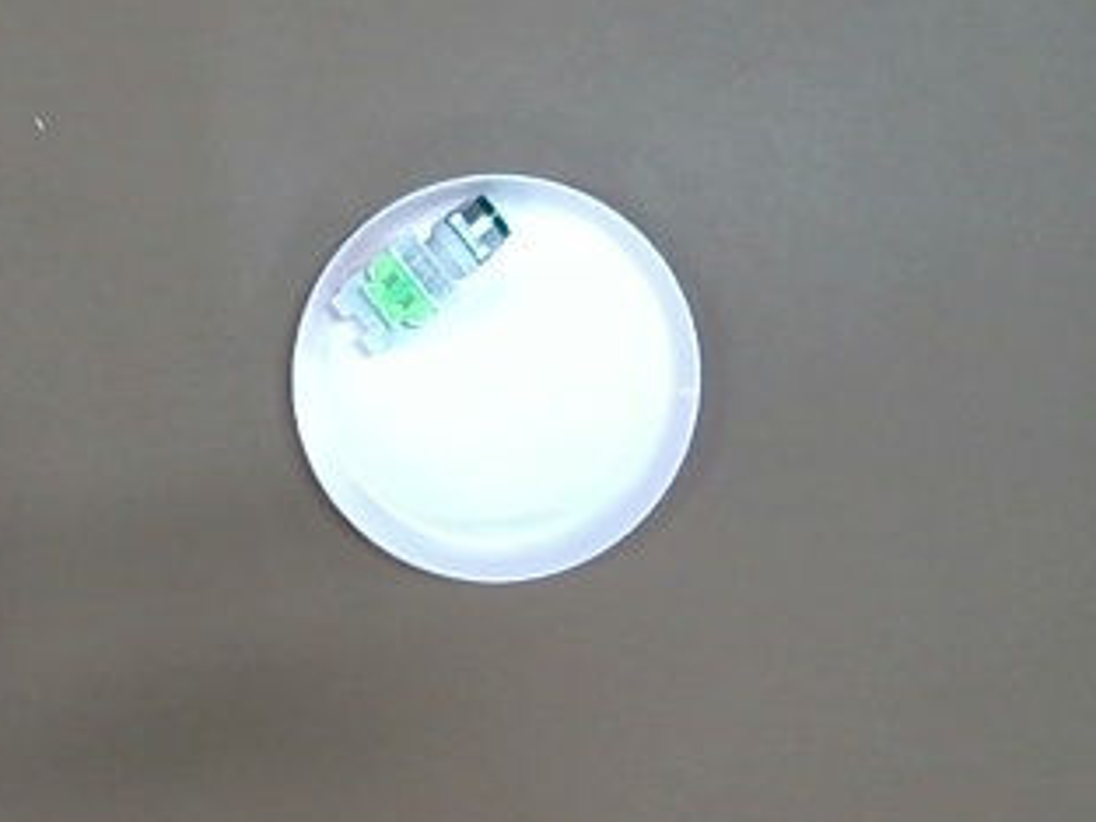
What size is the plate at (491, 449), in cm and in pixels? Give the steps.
True size ≈ 18.4 cm
Edges: (495, 176), (495, 582)
Size in the image = 582 − 176 = 406 px
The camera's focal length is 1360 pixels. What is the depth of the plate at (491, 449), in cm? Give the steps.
Depth = focal length × true size ÷ size in the image = 1360 × 18.4 ÷ 406 = 61.6 cm
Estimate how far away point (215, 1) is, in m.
0.612
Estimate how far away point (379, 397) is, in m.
0.627
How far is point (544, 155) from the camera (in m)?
0.617
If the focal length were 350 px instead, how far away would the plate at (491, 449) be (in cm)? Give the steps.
Depth = focal length × true size ÷ size in the image = 350 × 18.4 ÷ 406 = 15.9 cm
